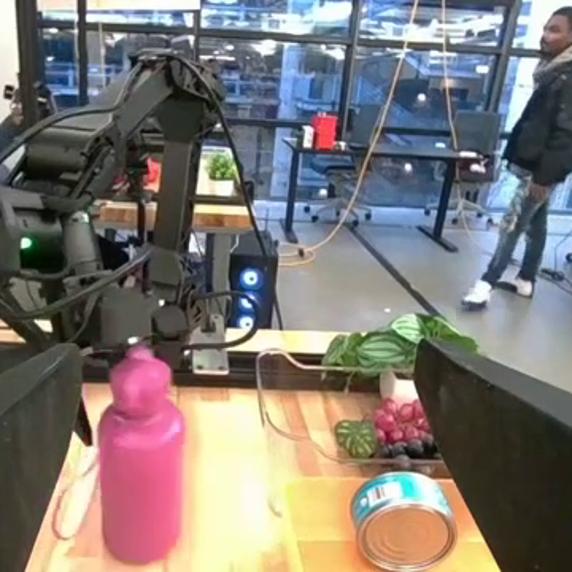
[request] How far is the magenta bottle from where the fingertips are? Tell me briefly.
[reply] The magenta bottle is located 327 millimeters from the end effector's fingertips.
